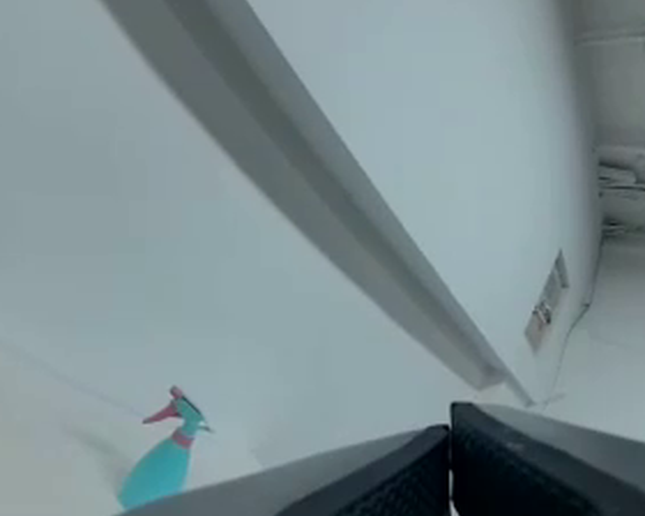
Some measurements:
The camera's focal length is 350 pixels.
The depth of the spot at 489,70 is 88 cm.
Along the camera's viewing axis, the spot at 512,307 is 132 cm out.
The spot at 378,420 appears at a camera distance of 119 cm.
